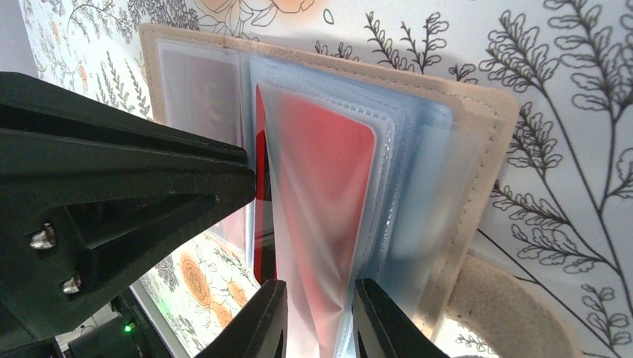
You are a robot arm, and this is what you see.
Along the hand's up/down axis, how far is the card holder located at [449, 118] from the gripper's pointing line? Report lengths in millimeters.

53mm up relative to the gripper axis.

how much do we shift the wrist sideways to center the fingers on the card holder located at [449, 118]
Report lengths in millimeters.

I'd say 28mm right.

Estimate depth: the card holder located at [449, 118]. Report lengths in millimeters.

I'd estimate 72mm.

